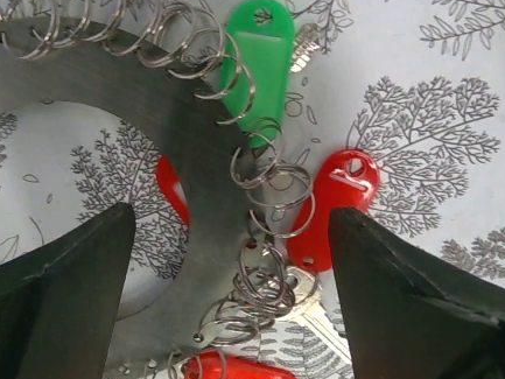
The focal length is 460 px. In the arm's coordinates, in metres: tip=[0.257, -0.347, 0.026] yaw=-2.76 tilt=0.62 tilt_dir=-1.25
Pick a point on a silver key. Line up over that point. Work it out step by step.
Silver key: at (309, 314)
Spot straight below the gripper: (228, 202)
Offset right in the picture ≈ 0.031 m
Offset up in the picture ≈ -0.048 m
Picture right, in the arm's axes = (cos(yaw), sin(yaw)) = (cos(-2.76), sin(-2.76)) = (-0.928, -0.372)
Picture up, in the arm's axes = (-sin(yaw), cos(yaw)) = (0.372, -0.928)
Move = offset right · picture right + offset up · picture up = 0.031 · (-0.928, -0.372) + (-0.048) · (0.372, -0.928) = (-0.047, 0.033) m
Target = tip + move = (0.257, -0.347) + (-0.047, 0.033) = (0.210, -0.314) m
Distance to move = √((-0.047)² + 0.033²) = 0.057 m
Lined up before moving (within 0.02 m)? 0.057 ≥ 0.02, so no
